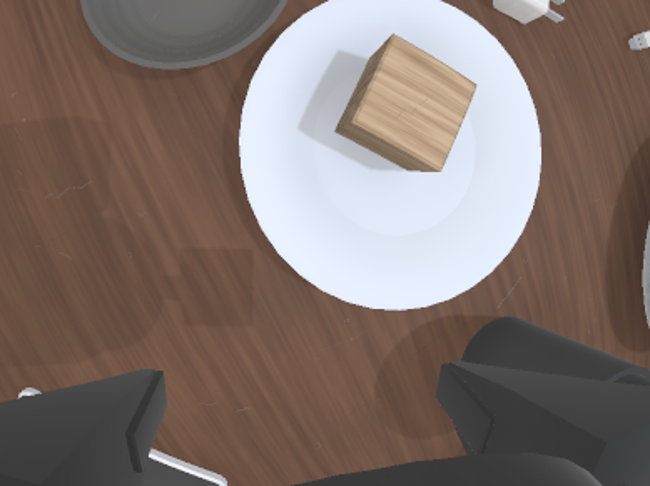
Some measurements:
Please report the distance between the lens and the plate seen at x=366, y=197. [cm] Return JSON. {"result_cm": 19.0}
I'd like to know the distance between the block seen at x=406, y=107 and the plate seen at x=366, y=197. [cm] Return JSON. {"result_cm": 5.6}
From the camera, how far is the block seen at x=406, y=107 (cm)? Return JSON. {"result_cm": 14.3}
